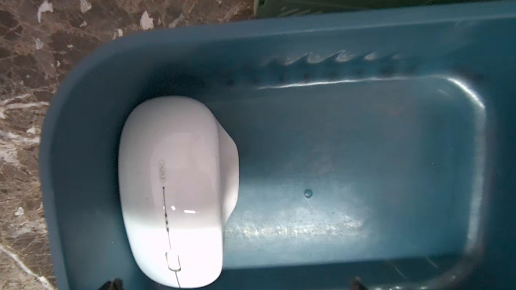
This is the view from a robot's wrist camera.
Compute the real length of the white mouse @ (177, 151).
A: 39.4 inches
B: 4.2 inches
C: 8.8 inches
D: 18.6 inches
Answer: B
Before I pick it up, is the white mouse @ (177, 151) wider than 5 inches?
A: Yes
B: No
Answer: B
